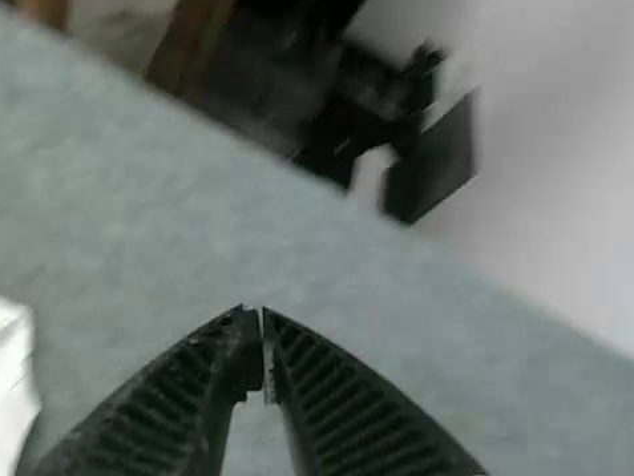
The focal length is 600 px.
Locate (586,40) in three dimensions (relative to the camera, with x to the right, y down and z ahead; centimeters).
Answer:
(38.7, -28.4, 87.7)

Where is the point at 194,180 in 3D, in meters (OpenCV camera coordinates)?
(-0.099, -0.047, 0.488)

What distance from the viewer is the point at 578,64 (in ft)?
2.879

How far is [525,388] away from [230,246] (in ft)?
0.921

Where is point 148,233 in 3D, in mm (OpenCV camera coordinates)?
(-126, -3, 449)

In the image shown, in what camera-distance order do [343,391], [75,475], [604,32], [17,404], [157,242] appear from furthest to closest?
[604,32] > [157,242] > [17,404] > [343,391] > [75,475]

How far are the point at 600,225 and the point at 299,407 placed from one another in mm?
719

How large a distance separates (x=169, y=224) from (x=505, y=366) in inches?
12.21

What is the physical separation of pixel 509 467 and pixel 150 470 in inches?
17.87

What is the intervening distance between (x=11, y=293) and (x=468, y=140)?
79.8 centimetres

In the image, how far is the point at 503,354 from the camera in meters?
0.535

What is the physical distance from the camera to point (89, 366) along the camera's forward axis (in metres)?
0.386

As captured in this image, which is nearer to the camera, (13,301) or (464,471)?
(464,471)

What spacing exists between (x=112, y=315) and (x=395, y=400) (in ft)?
1.129

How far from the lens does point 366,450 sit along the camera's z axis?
9.2 centimetres

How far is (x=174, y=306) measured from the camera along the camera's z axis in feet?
1.411

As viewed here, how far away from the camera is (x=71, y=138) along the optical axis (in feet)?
1.519

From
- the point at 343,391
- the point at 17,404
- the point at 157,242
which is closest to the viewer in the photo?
the point at 343,391

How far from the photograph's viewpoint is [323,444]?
0.093 meters

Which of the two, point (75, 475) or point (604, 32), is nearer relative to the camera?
point (75, 475)

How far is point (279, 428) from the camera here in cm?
41.5

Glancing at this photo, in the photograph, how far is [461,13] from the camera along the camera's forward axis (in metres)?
1.189

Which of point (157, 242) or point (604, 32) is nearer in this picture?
point (157, 242)
